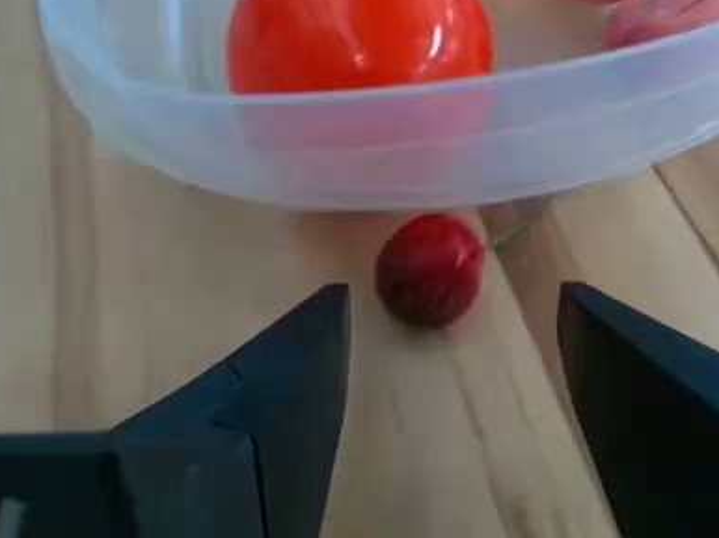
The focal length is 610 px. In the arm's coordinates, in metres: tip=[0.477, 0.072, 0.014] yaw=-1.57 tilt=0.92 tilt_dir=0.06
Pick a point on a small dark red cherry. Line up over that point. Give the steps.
Small dark red cherry: at (431, 270)
Where the gripper would land: (462, 351)
Offset right in the image ≈ -0.006 m
Offset up in the image ≈ 0.013 m
Image right, in the arm's axes = (cos(yaw), sin(yaw)) = (cos(-1.57), sin(-1.57)) = (0.001, -1.000)
Image up, in the arm's axes = (-sin(yaw), cos(yaw)) = (1.000, 0.001)
Move = offset right × image right + offset up × image up = -0.006 × (0.001, -1.000) + 0.013 × (1.000, 0.001) = (0.013, 0.006) m
Target = tip + move = (0.477, 0.072) + (0.013, 0.006) = (0.490, 0.078) m
Distance to move = √(0.013² + 0.006²) = 0.014 m
Already lined up (within 0.02 m)? 0.014 < 0.02, so yes
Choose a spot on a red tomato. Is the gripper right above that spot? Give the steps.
Red tomato: at (354, 6)
Where the gripper would land: (462, 351)
Offset right in the image ≈ -0.017 m
Offset up in the image ≈ 0.048 m
Image right, in the arm's axes = (cos(yaw), sin(yaw)) = (cos(-1.57), sin(-1.57)) = (0.001, -1.000)
Image up, in the arm's axes = (-sin(yaw), cos(yaw)) = (1.000, 0.001)
Move = offset right × image right + offset up × image up = -0.017 × (0.001, -1.000) + 0.048 × (1.000, 0.001) = (0.048, 0.017) m
Target = tip + move = (0.477, 0.072) + (0.048, 0.017) = (0.525, 0.089) m
Distance to move = √(0.048² + 0.017²) = 0.051 m
Lined up (within 0.02 m)? 0.051 ≥ 0.02, so no
